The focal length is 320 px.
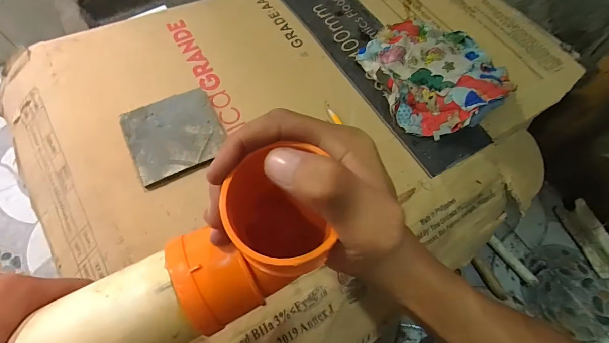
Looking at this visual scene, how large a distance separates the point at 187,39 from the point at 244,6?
0.327 ft

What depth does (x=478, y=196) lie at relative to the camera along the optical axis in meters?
0.37

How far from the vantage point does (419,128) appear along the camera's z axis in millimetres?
374

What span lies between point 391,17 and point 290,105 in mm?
208

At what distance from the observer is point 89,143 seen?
1.185 feet

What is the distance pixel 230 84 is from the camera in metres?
0.41

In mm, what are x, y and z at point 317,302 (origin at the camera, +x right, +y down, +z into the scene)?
(12, 123, 301)

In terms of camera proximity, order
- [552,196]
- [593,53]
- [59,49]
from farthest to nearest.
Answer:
[552,196] → [593,53] → [59,49]

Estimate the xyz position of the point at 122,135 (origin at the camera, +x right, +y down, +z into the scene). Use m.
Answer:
(-0.208, -0.041, 0.364)

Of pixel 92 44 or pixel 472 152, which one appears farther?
pixel 92 44

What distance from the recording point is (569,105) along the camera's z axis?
22.08 inches

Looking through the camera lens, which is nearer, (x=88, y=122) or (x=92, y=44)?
(x=88, y=122)

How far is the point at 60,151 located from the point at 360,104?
0.36m

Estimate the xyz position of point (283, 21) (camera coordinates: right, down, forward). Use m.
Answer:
(-0.031, -0.214, 0.456)

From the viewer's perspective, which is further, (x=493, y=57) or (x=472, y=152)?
(x=493, y=57)

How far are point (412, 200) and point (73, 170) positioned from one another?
0.38 metres

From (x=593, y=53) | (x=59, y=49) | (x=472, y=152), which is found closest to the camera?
(x=472, y=152)

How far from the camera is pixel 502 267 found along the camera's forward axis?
65.5 centimetres

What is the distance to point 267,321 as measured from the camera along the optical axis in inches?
11.47

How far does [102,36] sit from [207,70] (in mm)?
156

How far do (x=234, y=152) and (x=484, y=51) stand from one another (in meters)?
0.40

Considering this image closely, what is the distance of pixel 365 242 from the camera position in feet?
0.46

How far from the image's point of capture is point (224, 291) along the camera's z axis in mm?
179
